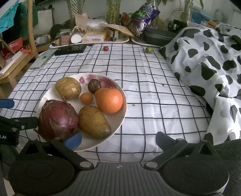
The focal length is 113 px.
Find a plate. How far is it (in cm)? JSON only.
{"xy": [120, 120], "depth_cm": 19.7}
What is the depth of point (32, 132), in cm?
19.7
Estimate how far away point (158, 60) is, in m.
0.39
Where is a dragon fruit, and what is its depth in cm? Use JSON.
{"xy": [58, 119], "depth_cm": 14.6}
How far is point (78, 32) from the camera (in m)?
0.46
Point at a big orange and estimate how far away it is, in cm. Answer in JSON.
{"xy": [109, 100], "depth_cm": 20.0}
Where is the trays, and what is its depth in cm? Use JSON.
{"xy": [90, 43], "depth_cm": 44.7}
